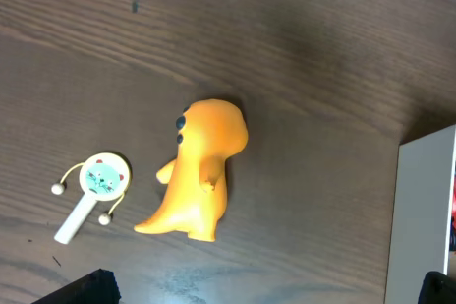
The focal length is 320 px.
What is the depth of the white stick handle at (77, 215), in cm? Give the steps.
Physical size ~ 5.4 cm
Endpoints: (59, 241), (91, 197)
Apparent size = sqrt((91 - 59)**2 + (241 - 197)**2) = 54 px
Distance from the camera = focal length * physical size / apparent size = 320 * 5.4 / 54 = 32.0 cm
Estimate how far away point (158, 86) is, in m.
0.357
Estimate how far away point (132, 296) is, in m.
0.333
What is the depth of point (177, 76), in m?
0.360
